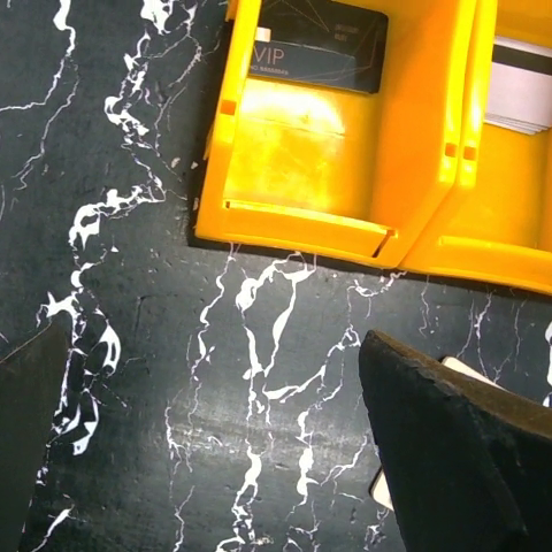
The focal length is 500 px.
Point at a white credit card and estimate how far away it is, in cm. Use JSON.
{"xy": [524, 69], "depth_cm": 33.0}
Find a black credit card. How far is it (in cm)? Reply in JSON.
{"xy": [321, 37], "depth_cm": 31.2}
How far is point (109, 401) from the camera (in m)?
0.297
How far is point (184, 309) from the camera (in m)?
0.304
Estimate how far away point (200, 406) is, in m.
0.304
